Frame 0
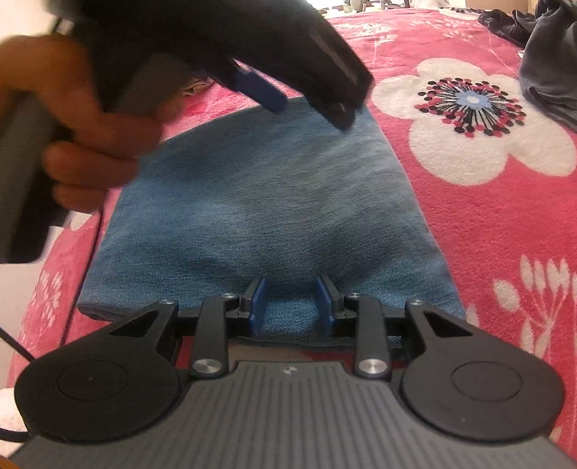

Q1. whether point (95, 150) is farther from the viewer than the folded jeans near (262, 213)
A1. no

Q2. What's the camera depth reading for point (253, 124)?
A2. approx. 0.232 m

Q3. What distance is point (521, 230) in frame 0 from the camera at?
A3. approx. 0.148 m

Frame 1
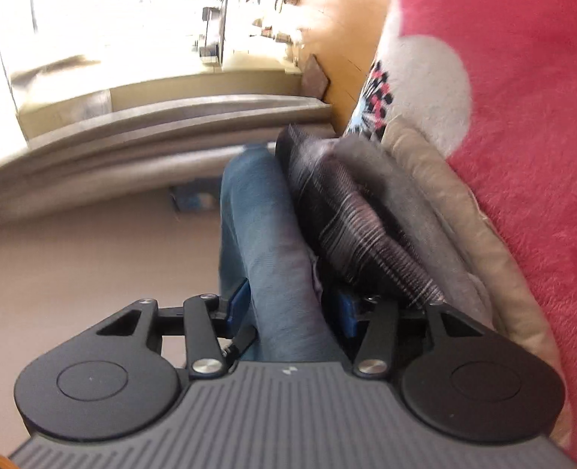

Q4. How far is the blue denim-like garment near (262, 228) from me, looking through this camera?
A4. approx. 0.138 m

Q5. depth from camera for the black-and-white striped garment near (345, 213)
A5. approx. 0.119 m

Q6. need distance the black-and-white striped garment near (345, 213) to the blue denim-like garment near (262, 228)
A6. approx. 0.042 m

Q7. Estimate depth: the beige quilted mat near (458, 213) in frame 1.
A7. approx. 0.138 m

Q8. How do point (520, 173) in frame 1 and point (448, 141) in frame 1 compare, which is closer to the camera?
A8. point (520, 173) in frame 1

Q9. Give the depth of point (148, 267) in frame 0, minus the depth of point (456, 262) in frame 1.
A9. 0.050 m

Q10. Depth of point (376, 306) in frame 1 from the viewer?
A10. approx. 0.091 m

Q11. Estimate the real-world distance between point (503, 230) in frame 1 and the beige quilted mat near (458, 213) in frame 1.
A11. approx. 0.030 m

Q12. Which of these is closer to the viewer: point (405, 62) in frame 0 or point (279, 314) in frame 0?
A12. point (279, 314) in frame 0

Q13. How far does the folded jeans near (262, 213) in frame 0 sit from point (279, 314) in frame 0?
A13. approx. 0.075 m

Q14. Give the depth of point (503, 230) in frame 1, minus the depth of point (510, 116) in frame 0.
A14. -0.081 m

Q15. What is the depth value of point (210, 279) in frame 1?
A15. approx. 1.077 m

